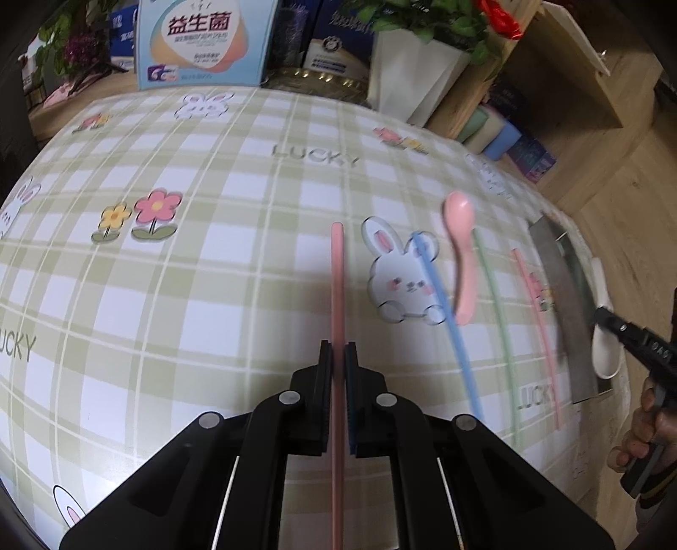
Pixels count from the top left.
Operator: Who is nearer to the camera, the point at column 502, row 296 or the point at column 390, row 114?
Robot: The point at column 502, row 296 is nearer the lens.
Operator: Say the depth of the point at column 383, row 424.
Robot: Close to 7.4 centimeters.
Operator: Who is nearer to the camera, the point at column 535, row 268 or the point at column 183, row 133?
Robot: The point at column 183, row 133 is closest.
